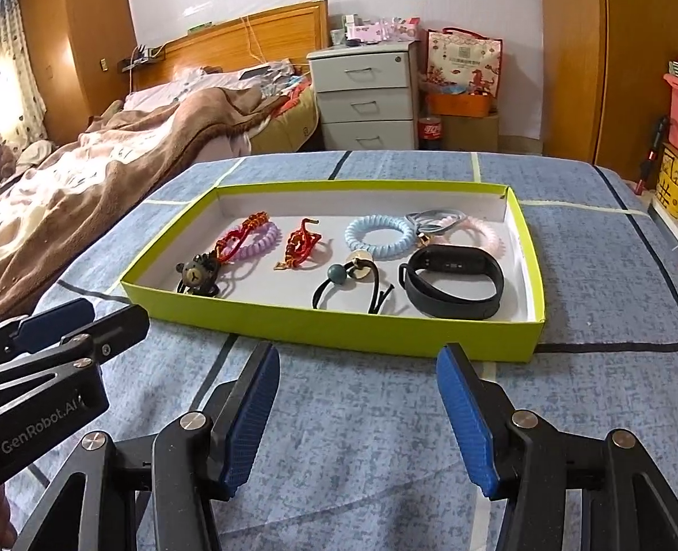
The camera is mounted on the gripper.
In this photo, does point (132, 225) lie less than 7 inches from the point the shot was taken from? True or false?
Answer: false
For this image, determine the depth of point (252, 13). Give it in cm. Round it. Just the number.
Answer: 151
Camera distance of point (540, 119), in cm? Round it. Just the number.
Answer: 143
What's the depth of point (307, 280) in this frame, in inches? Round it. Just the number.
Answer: 10
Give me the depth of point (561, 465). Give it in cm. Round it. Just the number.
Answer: 6
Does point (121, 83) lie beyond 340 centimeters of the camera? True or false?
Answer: false
